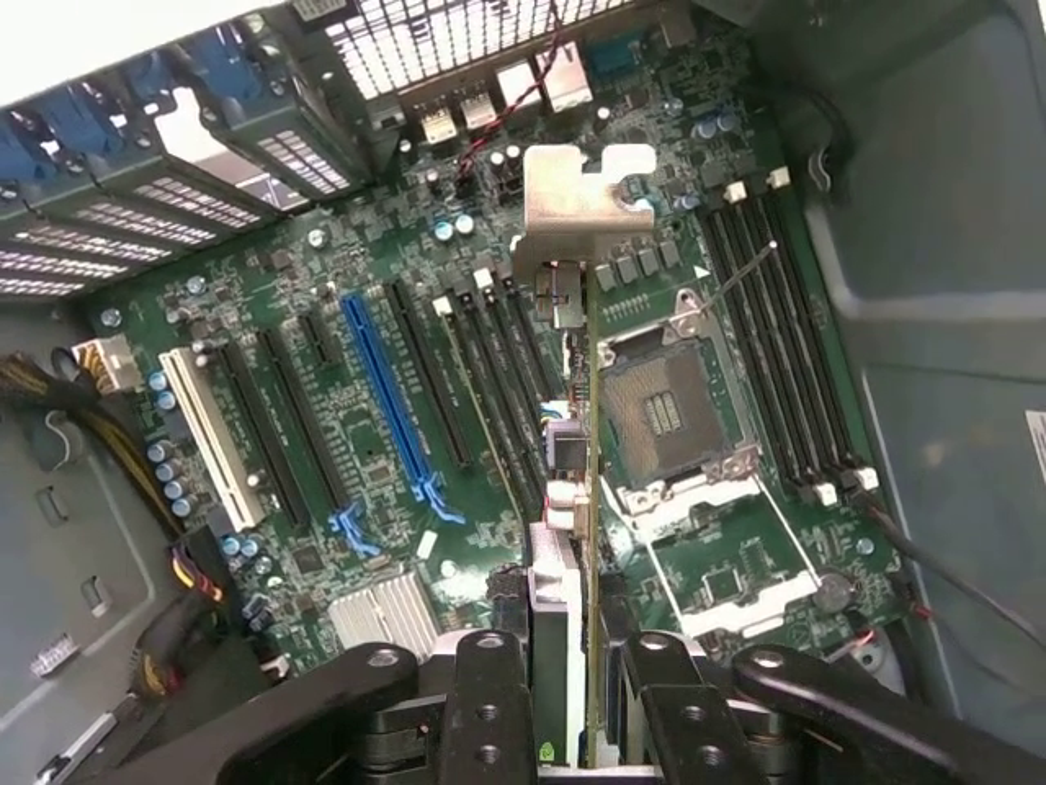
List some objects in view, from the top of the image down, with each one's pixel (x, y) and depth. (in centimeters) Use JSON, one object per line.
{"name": "green motherboard", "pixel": [427, 257], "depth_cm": 29.2}
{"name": "black cable bundle", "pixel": [23, 383], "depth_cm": 22.5}
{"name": "silver heatsink", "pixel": [396, 610], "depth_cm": 30.4}

